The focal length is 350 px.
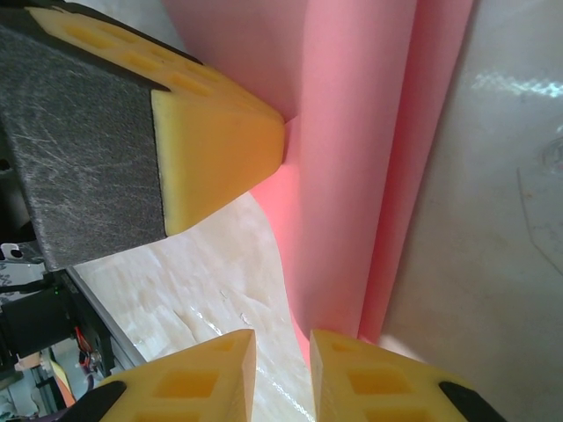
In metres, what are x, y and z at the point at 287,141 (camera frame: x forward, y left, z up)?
(0.103, -0.002, 0.022)

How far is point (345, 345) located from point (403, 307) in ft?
0.071

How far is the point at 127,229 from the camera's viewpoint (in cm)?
7.2

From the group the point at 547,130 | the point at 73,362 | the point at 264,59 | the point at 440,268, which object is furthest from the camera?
the point at 73,362

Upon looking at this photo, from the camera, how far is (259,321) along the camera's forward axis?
14.0 cm

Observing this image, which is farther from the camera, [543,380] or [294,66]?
[294,66]

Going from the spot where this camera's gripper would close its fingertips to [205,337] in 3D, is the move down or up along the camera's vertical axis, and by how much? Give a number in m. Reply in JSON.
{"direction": "down", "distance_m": 0.029}

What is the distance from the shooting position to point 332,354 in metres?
0.074

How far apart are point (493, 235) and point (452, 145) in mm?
20

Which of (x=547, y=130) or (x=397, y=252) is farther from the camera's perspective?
(x=397, y=252)

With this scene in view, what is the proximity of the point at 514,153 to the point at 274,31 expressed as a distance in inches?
2.73

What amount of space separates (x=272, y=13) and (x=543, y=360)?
106mm

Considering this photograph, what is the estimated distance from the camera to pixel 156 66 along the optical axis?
0.082 m

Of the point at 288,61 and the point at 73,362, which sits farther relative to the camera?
the point at 73,362

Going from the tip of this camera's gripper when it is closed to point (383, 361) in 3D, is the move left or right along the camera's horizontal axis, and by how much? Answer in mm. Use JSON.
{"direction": "right", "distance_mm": 20}

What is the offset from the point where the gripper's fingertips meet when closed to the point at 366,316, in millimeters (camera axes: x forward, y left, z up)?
(7, -24, 6)

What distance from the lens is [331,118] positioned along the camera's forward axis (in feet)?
0.285

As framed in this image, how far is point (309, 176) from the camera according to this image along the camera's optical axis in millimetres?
97

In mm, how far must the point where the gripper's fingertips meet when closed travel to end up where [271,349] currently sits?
50

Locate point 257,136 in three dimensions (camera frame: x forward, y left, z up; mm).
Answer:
(89, 6, 20)

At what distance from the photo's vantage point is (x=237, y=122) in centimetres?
8.1

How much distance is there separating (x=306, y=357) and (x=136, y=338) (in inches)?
7.76

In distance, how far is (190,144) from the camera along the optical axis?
7.0 centimetres

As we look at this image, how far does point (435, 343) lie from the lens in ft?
0.283

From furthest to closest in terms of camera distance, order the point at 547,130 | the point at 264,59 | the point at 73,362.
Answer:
the point at 73,362 > the point at 264,59 > the point at 547,130

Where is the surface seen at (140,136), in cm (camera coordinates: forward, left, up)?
(6.4, 2.6, 1.4)
